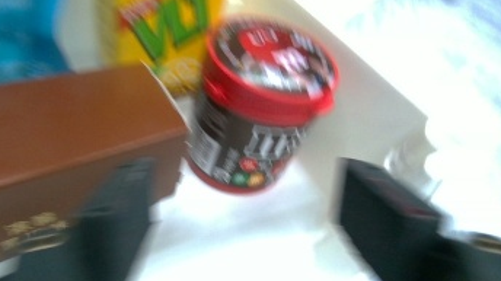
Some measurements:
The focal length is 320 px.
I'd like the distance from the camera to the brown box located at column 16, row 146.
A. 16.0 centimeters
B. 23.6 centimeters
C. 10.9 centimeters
C
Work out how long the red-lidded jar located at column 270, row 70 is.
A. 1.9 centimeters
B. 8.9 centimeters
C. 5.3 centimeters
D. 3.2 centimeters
B
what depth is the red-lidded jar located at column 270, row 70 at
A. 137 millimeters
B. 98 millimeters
A
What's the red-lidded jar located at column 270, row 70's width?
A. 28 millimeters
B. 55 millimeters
B
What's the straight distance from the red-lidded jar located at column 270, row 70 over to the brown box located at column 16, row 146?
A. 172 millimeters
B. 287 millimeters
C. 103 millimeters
C
